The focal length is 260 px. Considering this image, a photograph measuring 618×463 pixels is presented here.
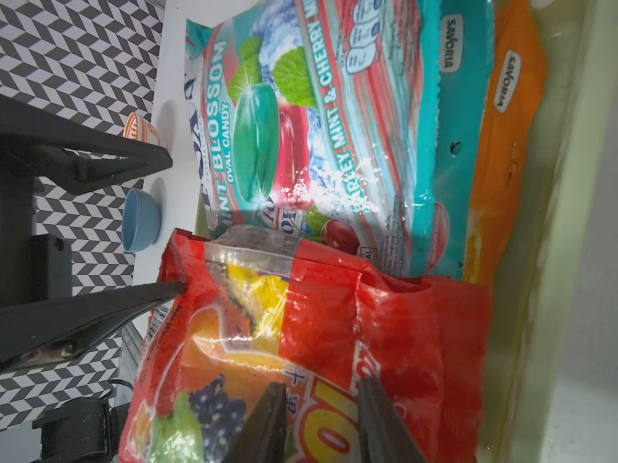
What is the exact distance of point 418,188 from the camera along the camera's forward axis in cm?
10.0

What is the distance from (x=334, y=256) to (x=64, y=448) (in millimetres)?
459

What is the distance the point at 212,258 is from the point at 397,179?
0.092 m

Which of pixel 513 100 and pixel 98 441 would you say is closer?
pixel 513 100

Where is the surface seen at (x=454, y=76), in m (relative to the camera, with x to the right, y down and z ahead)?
(0.055, -0.055, 0.102)

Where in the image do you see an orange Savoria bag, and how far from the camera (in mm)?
[510, 168], 111 mm

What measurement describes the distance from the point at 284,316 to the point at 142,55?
2.321 feet

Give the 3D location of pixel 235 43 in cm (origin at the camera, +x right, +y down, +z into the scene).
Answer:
(-3.9, -9.2, 13.8)

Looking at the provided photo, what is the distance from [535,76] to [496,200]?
5.1 cm

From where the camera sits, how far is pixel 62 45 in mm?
482

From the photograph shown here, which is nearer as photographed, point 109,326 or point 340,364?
point 340,364

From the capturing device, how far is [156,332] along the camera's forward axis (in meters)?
0.145

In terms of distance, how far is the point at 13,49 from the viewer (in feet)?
1.450

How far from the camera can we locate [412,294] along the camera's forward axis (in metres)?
0.087

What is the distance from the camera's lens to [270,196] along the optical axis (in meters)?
0.133

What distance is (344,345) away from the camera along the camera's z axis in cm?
9.6

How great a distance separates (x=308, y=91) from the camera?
0.116 metres

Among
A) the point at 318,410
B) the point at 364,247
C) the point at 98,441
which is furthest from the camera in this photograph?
the point at 98,441
